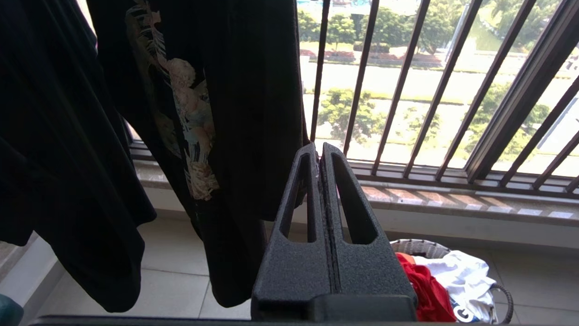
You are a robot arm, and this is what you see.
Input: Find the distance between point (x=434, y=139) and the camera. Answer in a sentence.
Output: The depth is 43.7 inches.
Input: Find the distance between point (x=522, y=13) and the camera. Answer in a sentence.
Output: The depth is 30.5 inches.
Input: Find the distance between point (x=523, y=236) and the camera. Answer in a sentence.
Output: The depth is 48.6 inches.
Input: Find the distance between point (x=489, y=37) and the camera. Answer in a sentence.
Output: The depth is 32.7 inches.
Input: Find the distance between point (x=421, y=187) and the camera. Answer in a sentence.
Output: The depth is 47.2 inches.
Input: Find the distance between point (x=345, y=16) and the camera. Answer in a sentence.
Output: The depth is 32.5 inches.
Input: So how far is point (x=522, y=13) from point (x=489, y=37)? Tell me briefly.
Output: Roughly 3.3 inches in a straight line.
